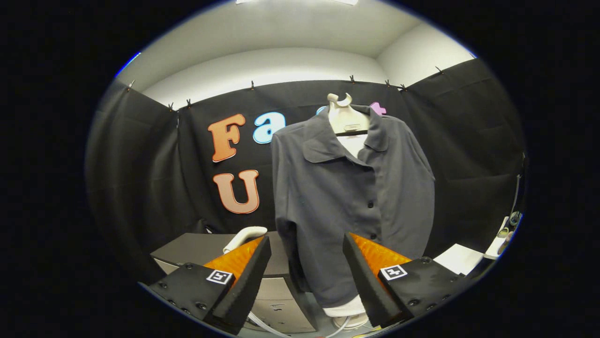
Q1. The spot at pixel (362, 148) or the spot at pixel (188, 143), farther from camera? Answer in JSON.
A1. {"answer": "spot at pixel (188, 143)"}

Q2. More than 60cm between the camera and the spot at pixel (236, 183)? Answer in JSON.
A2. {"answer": true}

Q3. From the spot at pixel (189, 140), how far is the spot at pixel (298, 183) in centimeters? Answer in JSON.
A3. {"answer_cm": 112.3}

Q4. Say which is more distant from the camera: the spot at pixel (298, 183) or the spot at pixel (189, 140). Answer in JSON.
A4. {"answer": "spot at pixel (189, 140)"}

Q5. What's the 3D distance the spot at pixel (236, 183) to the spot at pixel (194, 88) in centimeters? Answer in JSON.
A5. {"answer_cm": 120.9}

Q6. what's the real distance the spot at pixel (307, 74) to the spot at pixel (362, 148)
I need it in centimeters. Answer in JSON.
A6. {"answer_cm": 116.4}

